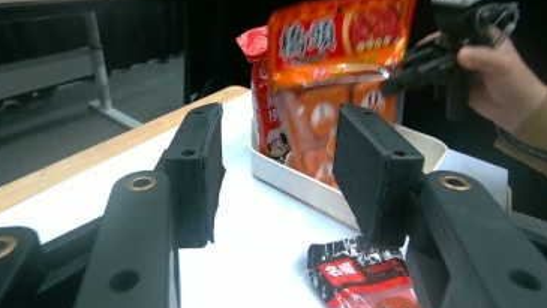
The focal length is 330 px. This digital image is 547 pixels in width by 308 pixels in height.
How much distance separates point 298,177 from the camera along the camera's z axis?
16.24 inches

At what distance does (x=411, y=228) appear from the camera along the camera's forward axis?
0.273 ft

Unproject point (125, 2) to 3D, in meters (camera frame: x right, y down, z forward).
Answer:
(-0.548, -0.562, 1.152)

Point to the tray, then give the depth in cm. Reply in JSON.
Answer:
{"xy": [316, 186], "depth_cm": 40.2}

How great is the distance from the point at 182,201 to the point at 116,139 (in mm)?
528

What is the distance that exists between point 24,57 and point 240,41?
201.2 cm

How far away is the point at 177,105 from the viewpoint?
2052 millimetres

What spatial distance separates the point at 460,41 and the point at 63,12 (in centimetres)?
114.0

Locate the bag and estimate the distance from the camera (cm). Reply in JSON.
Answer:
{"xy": [339, 42], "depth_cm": 36.8}

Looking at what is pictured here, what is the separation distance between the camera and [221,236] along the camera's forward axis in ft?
1.24

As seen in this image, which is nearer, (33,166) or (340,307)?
(340,307)

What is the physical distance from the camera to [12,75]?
1.44 meters

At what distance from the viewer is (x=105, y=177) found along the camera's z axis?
17.32 inches

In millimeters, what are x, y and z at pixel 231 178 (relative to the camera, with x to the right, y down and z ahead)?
(-61, 36, 469)

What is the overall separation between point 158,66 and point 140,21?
37.2 centimetres

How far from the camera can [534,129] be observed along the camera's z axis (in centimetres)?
40.7

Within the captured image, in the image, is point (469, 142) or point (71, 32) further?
point (71, 32)

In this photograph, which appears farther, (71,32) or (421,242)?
(71,32)

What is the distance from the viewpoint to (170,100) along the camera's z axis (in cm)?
209.7
